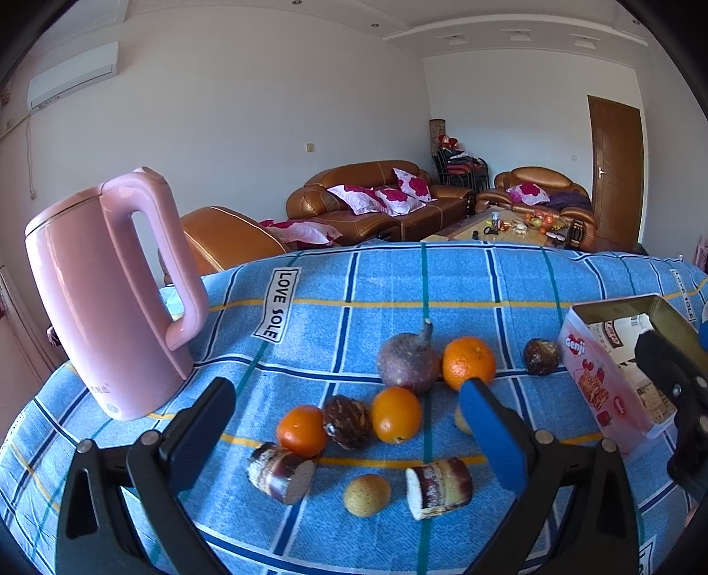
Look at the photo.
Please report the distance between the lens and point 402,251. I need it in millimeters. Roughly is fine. 302
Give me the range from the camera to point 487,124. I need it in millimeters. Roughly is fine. 2971
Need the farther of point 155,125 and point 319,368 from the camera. point 155,125
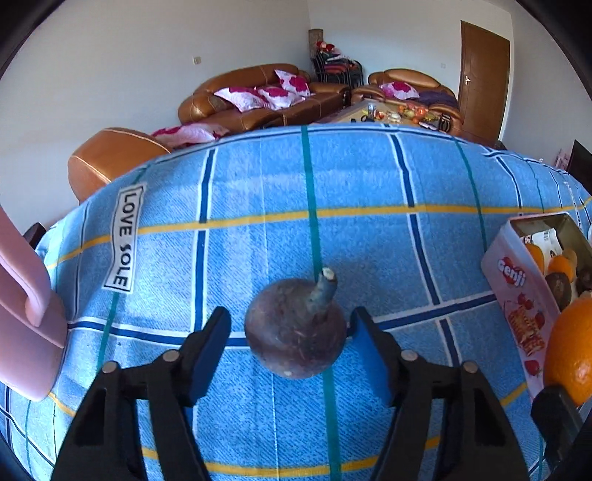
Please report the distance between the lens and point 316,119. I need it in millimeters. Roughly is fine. 2097
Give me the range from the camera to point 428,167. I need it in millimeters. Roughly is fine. 156
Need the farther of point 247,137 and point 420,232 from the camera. point 247,137
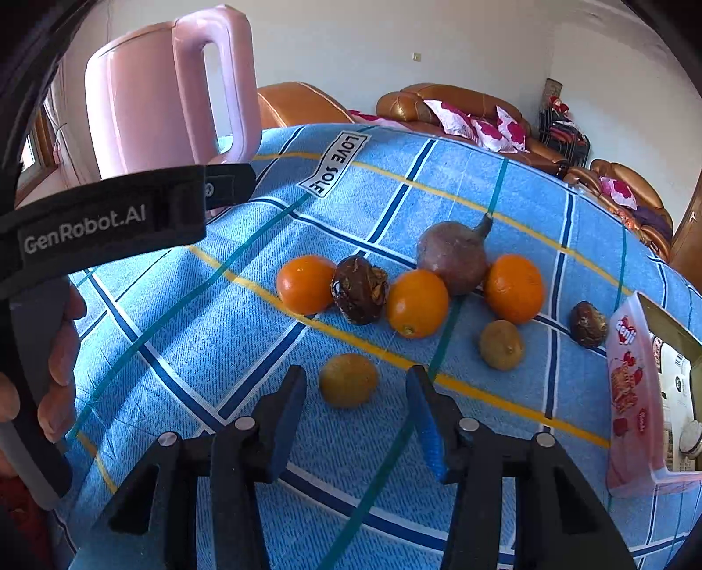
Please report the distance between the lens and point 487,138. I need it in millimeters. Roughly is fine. 1730
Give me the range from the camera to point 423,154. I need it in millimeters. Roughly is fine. 232
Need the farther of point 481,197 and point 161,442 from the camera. point 481,197
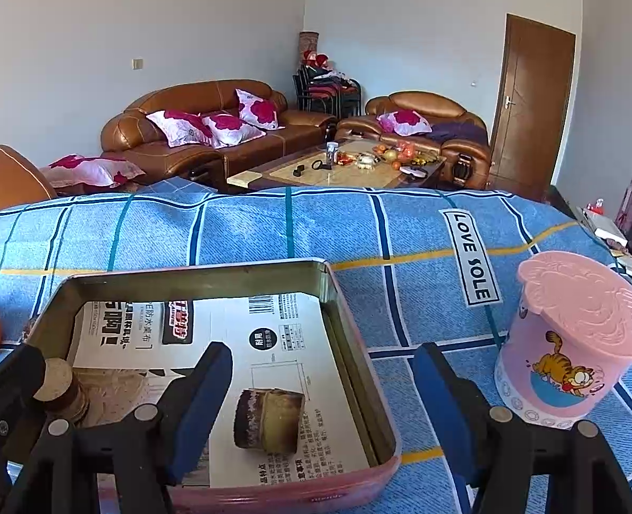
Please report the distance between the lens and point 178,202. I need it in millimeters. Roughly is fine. 290
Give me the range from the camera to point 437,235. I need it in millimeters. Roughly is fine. 268
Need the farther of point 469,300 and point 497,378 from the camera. point 469,300
